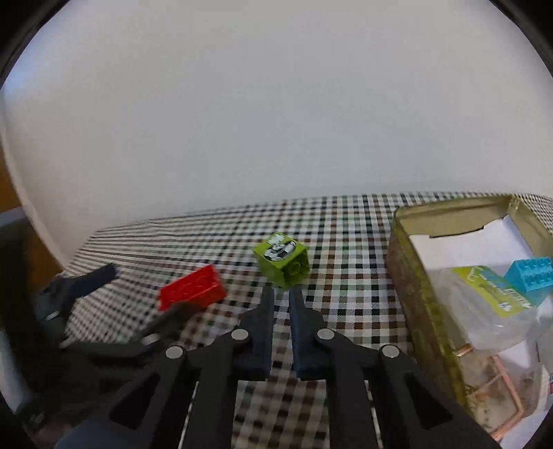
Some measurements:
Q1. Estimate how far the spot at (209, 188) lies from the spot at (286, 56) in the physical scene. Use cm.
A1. 27.3 cm

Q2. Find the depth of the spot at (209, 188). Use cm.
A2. 39.0 cm

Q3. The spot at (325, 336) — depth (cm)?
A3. 7.7 cm

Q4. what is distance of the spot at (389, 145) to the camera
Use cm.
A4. 26.6 cm

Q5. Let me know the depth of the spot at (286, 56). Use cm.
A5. 21.5 cm

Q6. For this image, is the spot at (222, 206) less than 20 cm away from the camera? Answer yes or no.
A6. no

